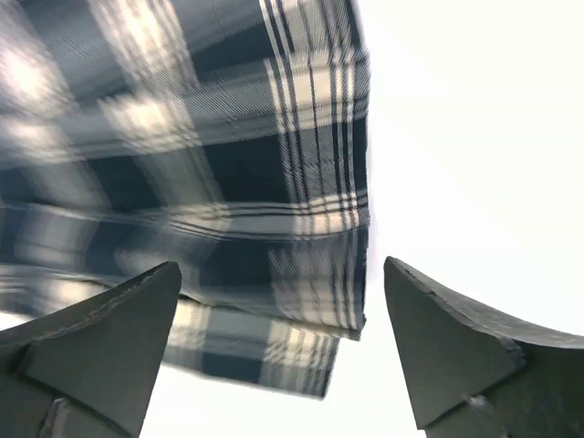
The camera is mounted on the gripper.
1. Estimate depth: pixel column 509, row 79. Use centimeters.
21.4
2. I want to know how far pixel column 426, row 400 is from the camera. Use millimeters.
104
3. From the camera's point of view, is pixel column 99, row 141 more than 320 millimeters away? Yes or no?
no
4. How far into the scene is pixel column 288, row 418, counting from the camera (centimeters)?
27.3
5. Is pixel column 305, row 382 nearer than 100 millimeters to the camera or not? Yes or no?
no
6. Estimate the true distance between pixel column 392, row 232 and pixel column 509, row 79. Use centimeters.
11.5
